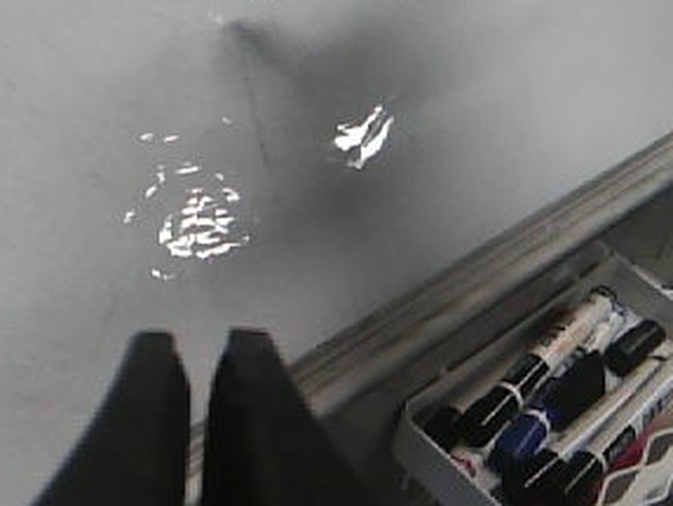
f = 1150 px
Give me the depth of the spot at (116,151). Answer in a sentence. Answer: It's about 33.0 cm away.
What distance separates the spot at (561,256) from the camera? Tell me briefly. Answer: Estimated at 45.0 cm.
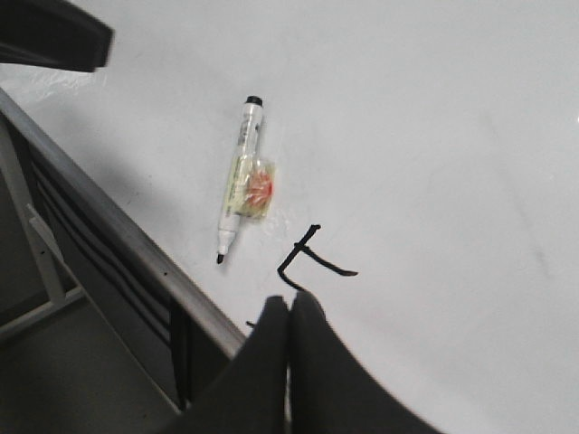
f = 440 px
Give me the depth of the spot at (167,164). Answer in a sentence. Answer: It's about 39.6 cm away.
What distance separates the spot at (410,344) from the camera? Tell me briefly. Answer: Estimated at 27.6 cm.
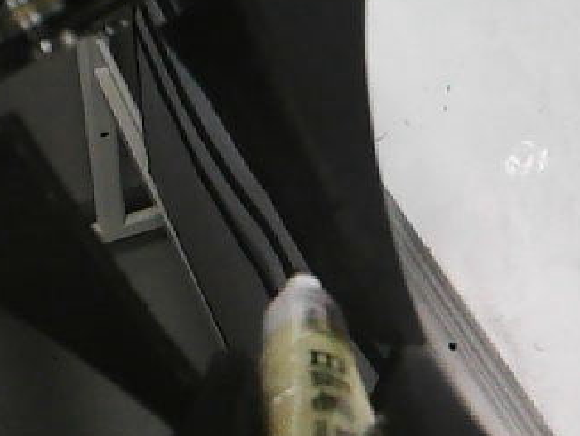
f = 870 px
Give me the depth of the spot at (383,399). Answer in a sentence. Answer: It's about 10.2 cm away.
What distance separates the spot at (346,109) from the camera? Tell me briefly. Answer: Estimated at 12.9 cm.
